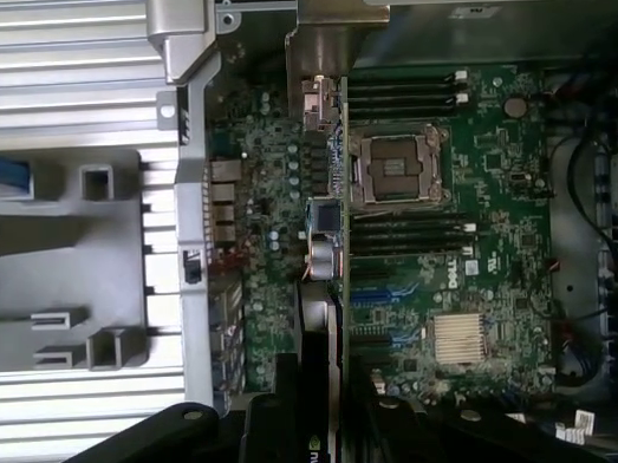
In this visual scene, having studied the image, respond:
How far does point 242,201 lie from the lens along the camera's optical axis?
0.415 metres

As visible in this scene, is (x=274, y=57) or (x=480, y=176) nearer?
(x=274, y=57)

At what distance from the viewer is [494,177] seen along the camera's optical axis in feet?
1.414

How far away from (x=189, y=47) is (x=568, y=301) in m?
0.402

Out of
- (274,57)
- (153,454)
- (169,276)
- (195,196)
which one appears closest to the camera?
(153,454)

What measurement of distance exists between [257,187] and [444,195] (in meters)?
0.170

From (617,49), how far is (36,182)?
1.669ft

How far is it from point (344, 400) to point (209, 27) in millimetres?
225

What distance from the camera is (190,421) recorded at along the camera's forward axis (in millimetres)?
104

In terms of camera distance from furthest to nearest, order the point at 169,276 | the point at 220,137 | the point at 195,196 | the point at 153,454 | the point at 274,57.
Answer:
the point at 169,276, the point at 220,137, the point at 274,57, the point at 195,196, the point at 153,454

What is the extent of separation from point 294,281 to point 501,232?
7.64 inches

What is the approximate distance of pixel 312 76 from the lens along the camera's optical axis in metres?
0.176

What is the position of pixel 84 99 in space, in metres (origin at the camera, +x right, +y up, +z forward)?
(-0.213, 0.125, 0.429)

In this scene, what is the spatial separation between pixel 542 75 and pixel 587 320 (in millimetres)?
231

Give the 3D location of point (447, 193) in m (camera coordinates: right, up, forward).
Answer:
(0.125, 0.035, 0.428)

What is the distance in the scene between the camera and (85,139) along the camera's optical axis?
1.412 feet

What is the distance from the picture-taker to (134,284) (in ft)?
1.421

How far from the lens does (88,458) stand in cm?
8.8

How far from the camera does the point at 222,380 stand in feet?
1.023

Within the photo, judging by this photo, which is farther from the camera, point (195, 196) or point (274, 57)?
point (274, 57)

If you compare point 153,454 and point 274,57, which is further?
point 274,57

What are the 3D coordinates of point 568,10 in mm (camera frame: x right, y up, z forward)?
(167, 142, 303)

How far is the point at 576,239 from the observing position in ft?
1.459
